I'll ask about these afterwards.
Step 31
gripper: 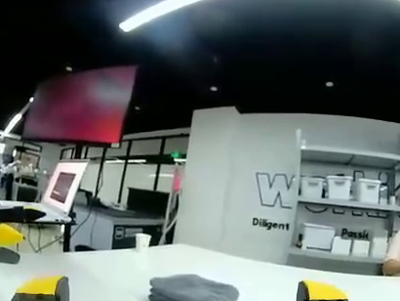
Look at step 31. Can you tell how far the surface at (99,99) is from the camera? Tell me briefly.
I'd say 0.74 m.

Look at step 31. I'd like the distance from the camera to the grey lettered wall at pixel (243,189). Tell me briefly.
2.96 m, roughly.

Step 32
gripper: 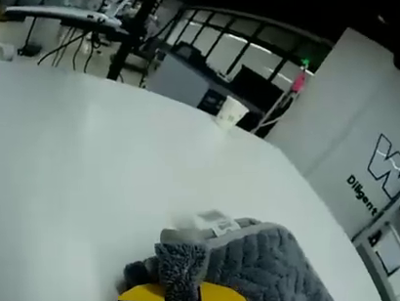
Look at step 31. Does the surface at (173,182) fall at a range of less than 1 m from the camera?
no

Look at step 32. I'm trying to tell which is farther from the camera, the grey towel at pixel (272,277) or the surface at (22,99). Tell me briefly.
That would be the surface at (22,99).

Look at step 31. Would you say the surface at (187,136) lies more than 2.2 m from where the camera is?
yes

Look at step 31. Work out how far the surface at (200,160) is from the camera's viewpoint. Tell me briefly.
Depth: 3.16 m.

